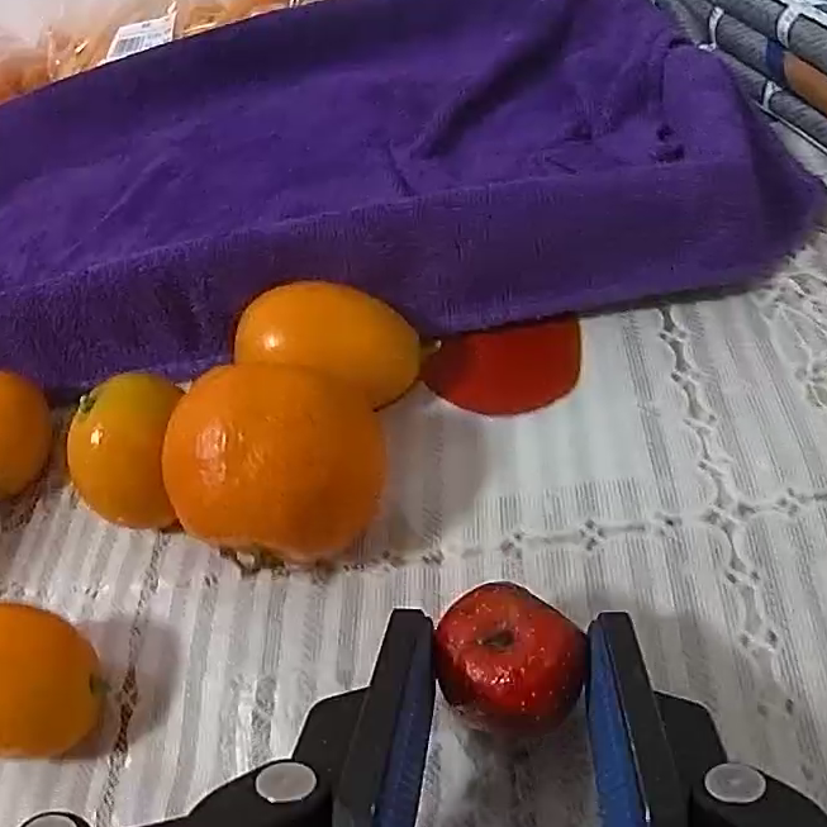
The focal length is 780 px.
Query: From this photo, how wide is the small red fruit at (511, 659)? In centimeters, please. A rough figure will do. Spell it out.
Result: two centimetres
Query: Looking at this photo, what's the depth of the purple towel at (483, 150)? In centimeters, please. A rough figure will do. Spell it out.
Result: twenty-four centimetres
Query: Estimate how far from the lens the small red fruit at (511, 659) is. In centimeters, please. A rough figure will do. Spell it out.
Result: eleven centimetres
